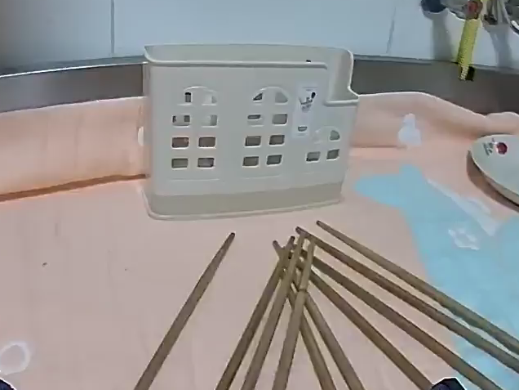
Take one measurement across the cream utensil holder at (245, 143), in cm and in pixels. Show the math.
Actual size ≈ 15.5 cm
Edges: (251, 45), (251, 212)
Apparent size = 212 - 45 = 167 px
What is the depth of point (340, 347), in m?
0.321
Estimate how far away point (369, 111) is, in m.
0.561
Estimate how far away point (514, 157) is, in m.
0.588
